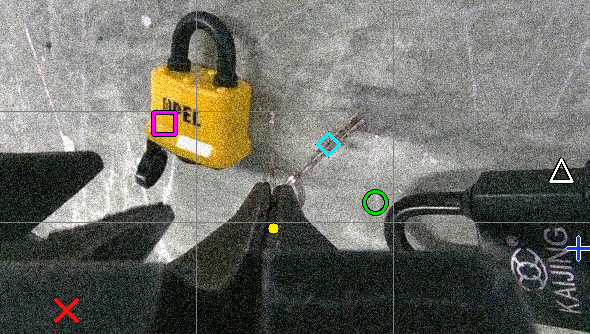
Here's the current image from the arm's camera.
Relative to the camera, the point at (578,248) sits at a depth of 0.121 meters.
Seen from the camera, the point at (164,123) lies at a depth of 0.190 meters.
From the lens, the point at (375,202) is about 0.184 meters away.
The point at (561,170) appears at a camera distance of 0.129 meters.
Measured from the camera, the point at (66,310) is 0.032 meters away.
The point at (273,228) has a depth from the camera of 0.099 meters.
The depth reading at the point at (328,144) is 0.182 meters.
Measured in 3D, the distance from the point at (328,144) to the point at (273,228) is 0.089 meters.
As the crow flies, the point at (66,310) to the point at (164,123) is 0.167 meters.
